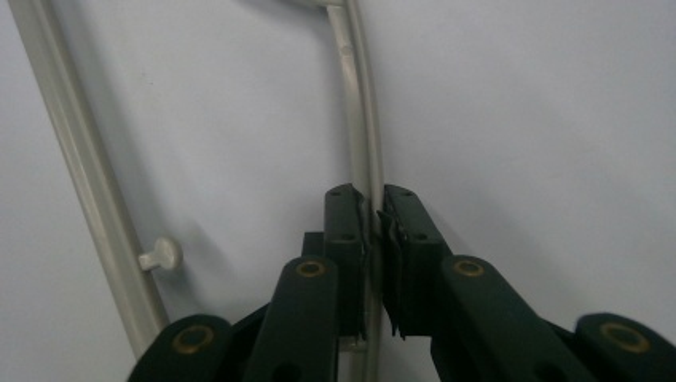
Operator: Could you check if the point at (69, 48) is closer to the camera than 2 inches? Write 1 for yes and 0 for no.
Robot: 0
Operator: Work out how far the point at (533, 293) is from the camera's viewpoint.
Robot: 4.5 inches
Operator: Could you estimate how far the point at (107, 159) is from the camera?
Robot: 4.0 inches
